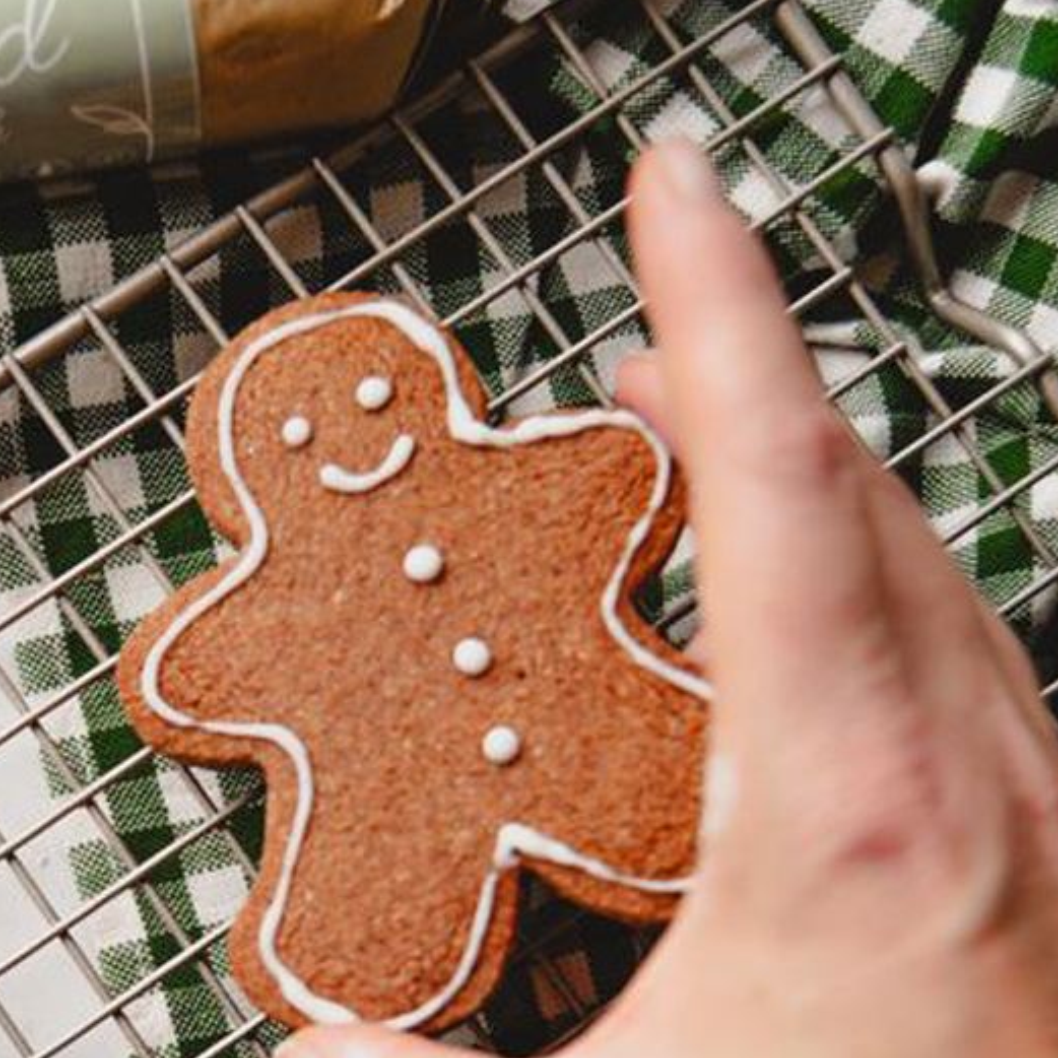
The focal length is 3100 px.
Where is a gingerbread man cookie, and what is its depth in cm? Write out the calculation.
Position in the image: (423, 660)
Edge pixels: (362, 295), (472, 1008)
Size in pixels = sqrt((472 - 362)^2 + (1008 - 295)^2) = 721 px
Real size: about 9.5 cm
Distance from the camera = focal length * real size / size in pixels = 3100 * 9.5 / 721 = 40.8 cm
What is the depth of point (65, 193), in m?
0.446
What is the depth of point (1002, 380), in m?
0.437
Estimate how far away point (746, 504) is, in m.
0.348
